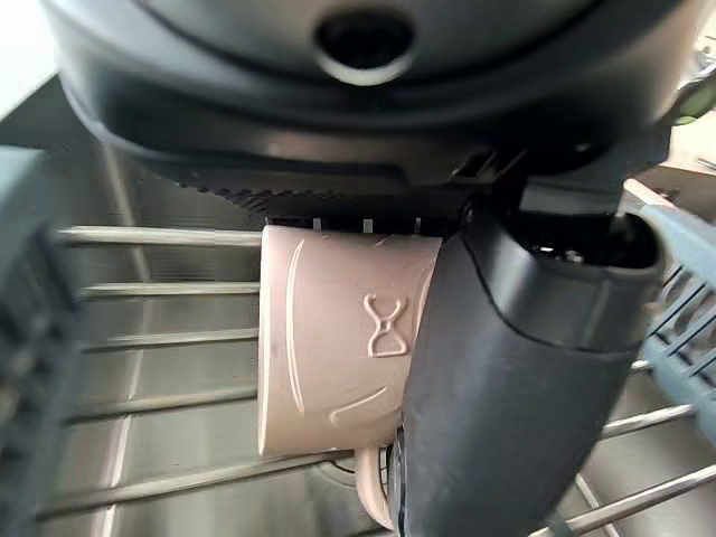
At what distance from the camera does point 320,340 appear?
89mm

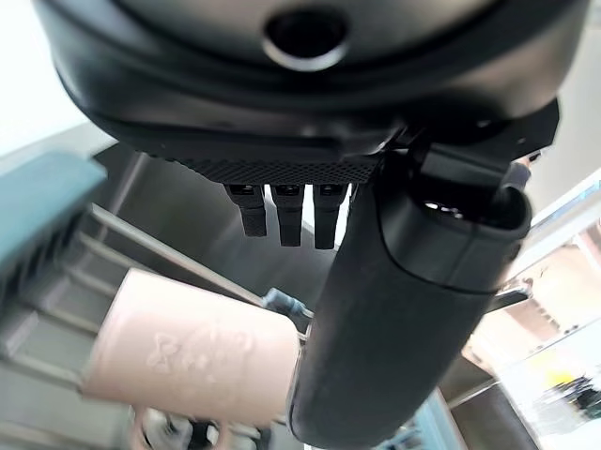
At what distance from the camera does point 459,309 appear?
65mm

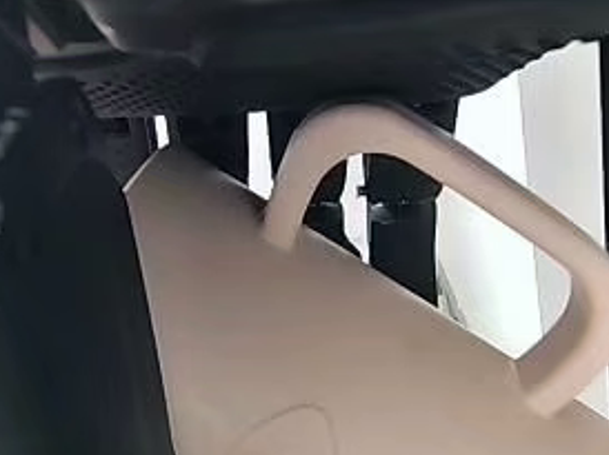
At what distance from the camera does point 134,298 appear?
74mm

